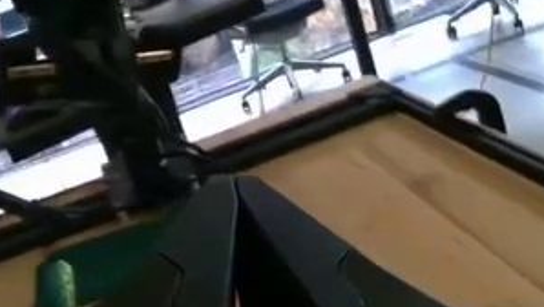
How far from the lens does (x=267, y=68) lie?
3777 mm

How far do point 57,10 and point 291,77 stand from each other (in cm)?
331.6

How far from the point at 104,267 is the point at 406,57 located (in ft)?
12.355

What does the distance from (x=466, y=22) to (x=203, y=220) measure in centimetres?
473.1

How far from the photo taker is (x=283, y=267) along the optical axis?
0.075 metres

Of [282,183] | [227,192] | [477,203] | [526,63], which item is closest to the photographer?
[227,192]

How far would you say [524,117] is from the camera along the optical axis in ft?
9.897

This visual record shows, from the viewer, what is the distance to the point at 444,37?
437.2cm

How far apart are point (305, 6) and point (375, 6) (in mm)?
1094

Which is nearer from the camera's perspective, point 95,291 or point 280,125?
point 95,291

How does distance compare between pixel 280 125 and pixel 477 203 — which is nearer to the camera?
pixel 477 203

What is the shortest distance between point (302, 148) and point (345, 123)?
8.0 centimetres

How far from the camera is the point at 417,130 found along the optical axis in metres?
0.834

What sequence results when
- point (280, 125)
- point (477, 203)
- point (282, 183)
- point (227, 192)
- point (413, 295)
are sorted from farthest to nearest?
point (280, 125)
point (282, 183)
point (477, 203)
point (227, 192)
point (413, 295)

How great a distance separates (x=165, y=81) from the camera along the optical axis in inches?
22.30

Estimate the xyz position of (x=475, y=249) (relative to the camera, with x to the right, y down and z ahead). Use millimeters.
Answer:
(179, 84, 579)

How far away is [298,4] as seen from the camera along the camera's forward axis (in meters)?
3.644

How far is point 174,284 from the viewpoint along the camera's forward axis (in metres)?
0.067

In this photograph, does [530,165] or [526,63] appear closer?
[530,165]

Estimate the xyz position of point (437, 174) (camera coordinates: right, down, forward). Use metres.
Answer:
(0.182, 0.022, 0.713)

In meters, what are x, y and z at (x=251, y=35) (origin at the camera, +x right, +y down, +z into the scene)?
(-0.138, -0.729, 3.665)

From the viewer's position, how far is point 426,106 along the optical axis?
861mm

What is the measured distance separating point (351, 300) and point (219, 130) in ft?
3.108
